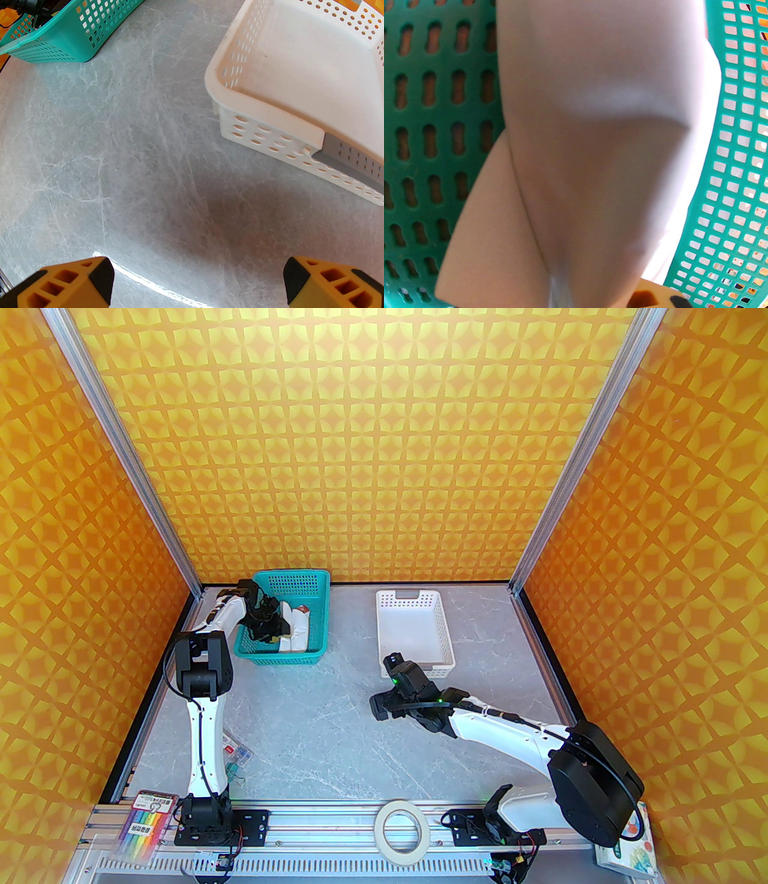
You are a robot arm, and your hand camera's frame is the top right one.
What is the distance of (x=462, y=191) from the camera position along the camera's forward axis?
66 mm

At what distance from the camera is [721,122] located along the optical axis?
0.413 ft

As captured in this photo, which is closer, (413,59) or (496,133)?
(413,59)

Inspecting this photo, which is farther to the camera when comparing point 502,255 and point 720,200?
point 720,200

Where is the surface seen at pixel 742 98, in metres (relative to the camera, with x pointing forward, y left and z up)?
(0.112, -0.107, 0.036)

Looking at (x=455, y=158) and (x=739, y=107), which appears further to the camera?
(x=739, y=107)

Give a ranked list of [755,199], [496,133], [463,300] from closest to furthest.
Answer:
1. [463,300]
2. [496,133]
3. [755,199]

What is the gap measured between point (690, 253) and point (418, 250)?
0.178 metres

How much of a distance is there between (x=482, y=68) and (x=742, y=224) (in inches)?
6.79

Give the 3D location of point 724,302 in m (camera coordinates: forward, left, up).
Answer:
(0.125, -0.127, -0.123)

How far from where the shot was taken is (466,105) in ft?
0.199

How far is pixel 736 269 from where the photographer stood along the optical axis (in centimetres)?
12.1

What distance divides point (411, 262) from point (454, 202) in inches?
1.26

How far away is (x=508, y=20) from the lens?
5.3 cm

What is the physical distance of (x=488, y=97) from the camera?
0.210 ft

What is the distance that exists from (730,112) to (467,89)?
14.6 cm

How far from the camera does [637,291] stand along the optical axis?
0.219ft

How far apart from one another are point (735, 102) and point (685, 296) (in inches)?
6.40

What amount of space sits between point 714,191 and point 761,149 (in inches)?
1.80

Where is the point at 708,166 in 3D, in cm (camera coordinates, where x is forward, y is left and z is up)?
(13.6, -9.0, -0.8)

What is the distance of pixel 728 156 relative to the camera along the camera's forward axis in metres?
0.125

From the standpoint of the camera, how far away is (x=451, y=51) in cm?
5.3

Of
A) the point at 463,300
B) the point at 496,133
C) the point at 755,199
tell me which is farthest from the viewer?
the point at 755,199
